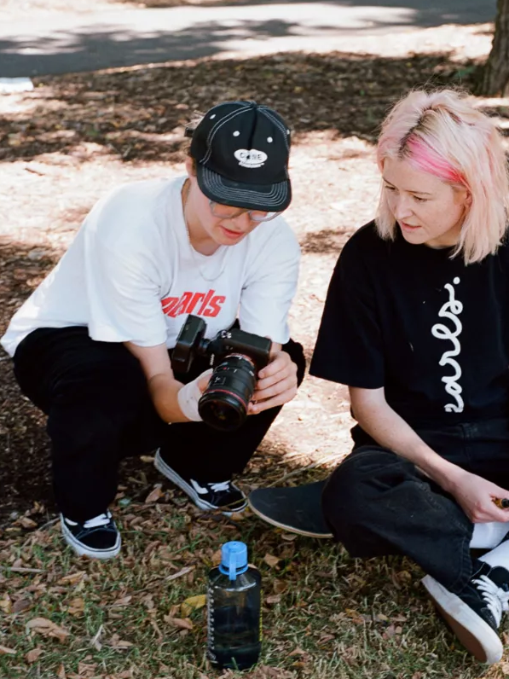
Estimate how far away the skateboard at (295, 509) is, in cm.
328.5
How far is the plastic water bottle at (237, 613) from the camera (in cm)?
279.7
